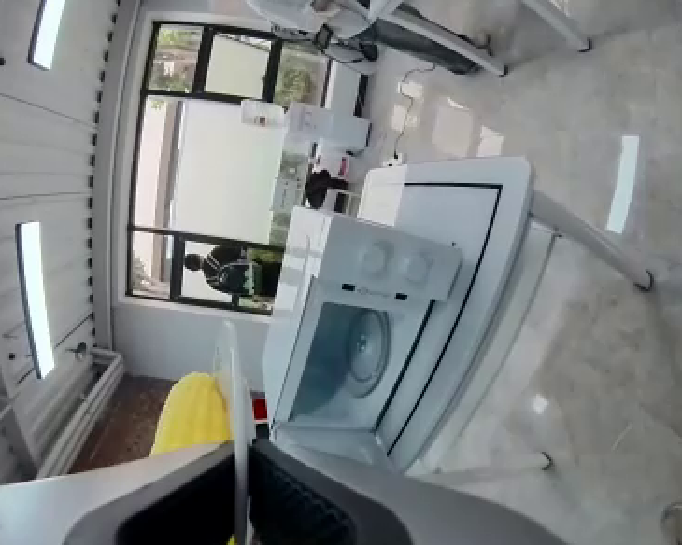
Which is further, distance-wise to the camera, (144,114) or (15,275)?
(144,114)

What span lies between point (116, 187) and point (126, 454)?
3122 mm

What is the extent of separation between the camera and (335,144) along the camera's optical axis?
116.68 inches

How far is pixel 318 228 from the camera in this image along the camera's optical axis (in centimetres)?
47.6

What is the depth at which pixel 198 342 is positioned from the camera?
337.1 centimetres

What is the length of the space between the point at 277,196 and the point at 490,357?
2.77m

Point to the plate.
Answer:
(230, 364)

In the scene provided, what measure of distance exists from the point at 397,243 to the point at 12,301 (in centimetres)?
272.0

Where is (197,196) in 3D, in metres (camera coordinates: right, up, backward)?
(-1.751, 1.007, -3.215)

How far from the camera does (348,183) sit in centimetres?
303.6

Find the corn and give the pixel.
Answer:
(187, 417)

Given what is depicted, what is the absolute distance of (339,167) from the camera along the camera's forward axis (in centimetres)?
290.5

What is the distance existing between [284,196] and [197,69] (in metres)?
1.99

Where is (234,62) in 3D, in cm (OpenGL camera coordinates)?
(-112.9, 265.9, -297.2)

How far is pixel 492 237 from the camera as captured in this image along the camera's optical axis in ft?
1.55

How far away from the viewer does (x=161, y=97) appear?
8.949 feet

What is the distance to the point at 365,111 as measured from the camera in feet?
10.19

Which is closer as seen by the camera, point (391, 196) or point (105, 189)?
point (391, 196)

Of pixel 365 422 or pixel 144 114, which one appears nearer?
pixel 365 422
